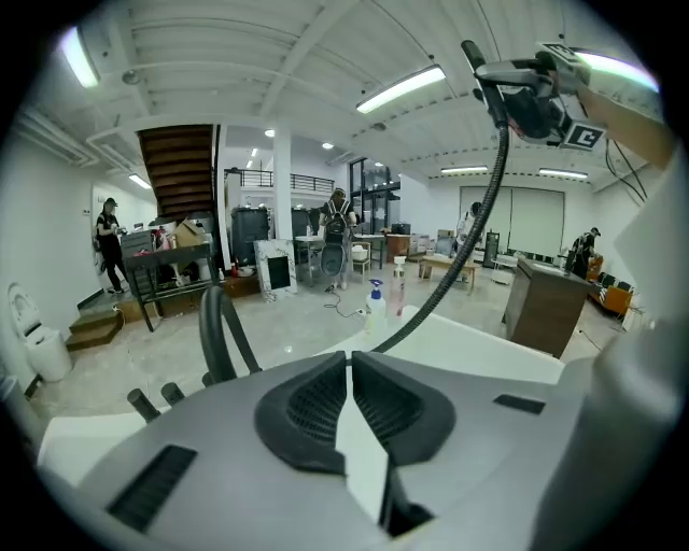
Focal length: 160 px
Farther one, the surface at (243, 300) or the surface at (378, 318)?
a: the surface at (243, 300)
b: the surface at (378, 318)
a

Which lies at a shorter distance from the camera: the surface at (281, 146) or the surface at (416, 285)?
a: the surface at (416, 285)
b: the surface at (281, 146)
b

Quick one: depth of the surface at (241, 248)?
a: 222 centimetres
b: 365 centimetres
a

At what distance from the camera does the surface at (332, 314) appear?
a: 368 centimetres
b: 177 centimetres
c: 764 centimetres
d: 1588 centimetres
b

